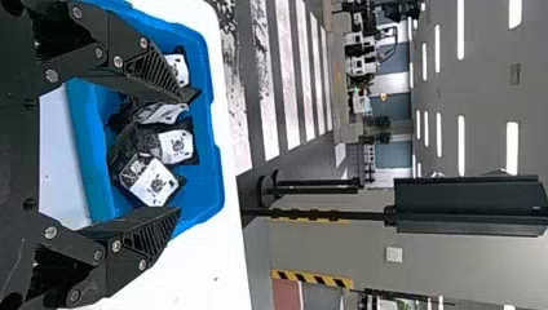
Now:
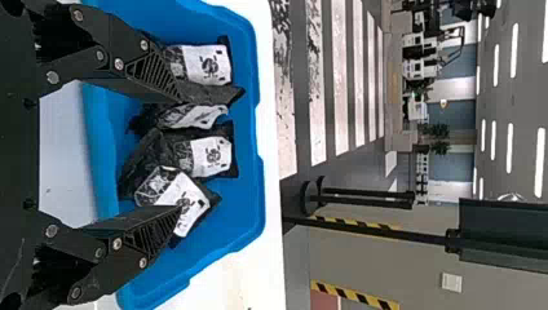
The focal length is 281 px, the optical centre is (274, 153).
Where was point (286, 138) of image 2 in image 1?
[239, 135]
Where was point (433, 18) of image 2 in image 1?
[370, 19]
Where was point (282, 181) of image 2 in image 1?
[238, 177]
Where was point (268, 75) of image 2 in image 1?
[219, 76]
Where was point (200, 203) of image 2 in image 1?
[171, 183]
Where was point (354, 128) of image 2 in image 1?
[304, 123]
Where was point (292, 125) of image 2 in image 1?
[245, 123]
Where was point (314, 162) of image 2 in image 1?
[268, 157]
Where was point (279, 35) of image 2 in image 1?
[227, 36]
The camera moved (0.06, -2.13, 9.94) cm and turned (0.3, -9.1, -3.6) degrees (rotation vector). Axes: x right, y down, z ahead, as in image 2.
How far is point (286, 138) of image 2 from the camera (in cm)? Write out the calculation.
Match in image 1: (239, 135)
Lens distortion: small
With the camera's turn undone = (239, 135) rotated by (-0.3, 9.1, 3.6) degrees = (285, 136)
Shift in y = 136 - 138 = -2 px, too small to triangulate
Estimated depth ~ 227.1 cm
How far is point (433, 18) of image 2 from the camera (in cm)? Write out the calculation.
Match in image 1: (370, 19)
Lens distortion: small
With the camera's turn undone = (370, 19) rotated by (-0.3, 9.1, 3.6) degrees = (432, 19)
Shift in x = 432 - 433 = -1 px, too small to triangulate
Estimated depth ~ 799.0 cm
